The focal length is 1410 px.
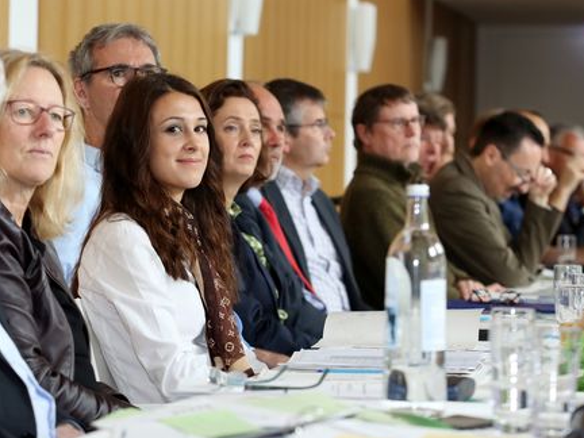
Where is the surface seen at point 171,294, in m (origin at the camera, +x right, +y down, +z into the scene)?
(-0.28, 0.17, 3.21)

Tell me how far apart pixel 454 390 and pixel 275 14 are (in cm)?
693

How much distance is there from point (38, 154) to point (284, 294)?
1468 millimetres

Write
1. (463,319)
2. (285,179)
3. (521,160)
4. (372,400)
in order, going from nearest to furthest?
(372,400), (463,319), (285,179), (521,160)

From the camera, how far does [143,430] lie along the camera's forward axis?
2.02 meters

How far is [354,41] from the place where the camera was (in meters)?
11.2

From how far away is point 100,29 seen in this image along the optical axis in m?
4.47

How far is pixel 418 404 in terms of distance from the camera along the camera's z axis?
7.82 ft

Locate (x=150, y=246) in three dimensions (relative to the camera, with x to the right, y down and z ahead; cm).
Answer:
(-32, 6, 319)

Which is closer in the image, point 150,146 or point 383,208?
point 150,146

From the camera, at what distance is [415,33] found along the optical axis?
44.5 ft

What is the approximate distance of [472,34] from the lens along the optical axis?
16954 millimetres

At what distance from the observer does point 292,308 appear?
4.30 metres

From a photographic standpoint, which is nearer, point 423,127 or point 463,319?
point 463,319

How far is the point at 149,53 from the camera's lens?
14.6 ft

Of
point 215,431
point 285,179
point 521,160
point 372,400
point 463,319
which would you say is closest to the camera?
point 215,431

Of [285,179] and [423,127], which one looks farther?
[423,127]

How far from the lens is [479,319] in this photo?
386 cm

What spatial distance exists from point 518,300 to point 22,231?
2.31m

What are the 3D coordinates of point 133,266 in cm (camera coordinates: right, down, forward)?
(-35, 11, 310)

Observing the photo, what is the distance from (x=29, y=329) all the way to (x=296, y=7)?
23.8 feet

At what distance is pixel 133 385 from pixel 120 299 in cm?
21

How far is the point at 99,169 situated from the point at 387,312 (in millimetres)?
1957
